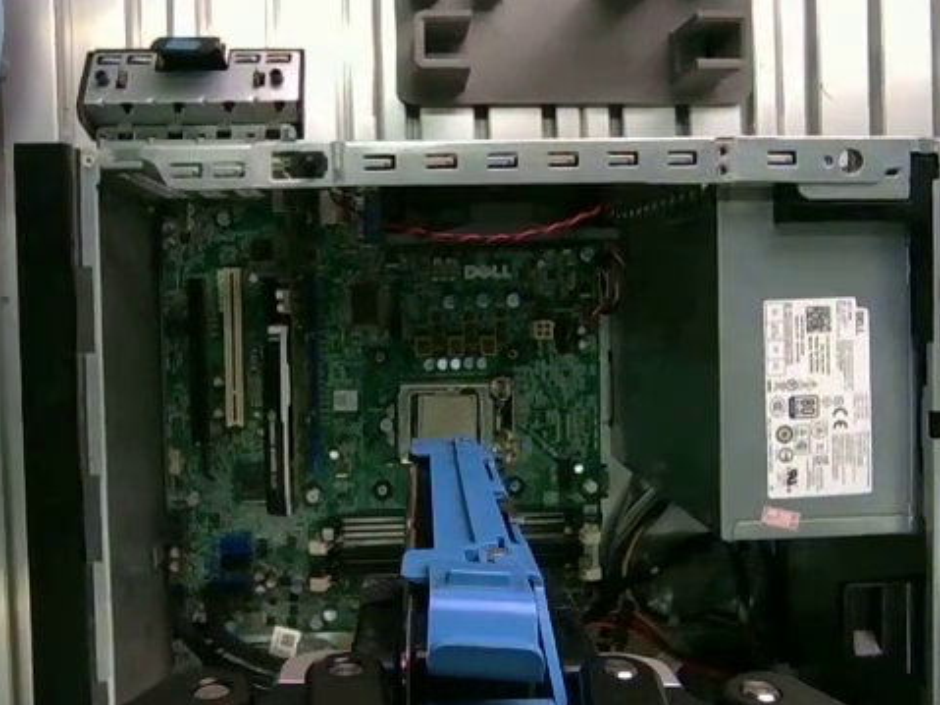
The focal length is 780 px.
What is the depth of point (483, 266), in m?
0.434
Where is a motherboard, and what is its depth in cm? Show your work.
Position in the image: (328, 340)
Endpoints: (165, 428), (601, 415)
Apparent size = √((601 − 165)² + (428 − 415)²) = 436 px
Real size ≈ 24.3 cm
Depth = focal length × real size / apparent size = 780 × 24.3 / 436 = 43.5 cm
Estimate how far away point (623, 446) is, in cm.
43.0
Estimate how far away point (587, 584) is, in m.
0.433
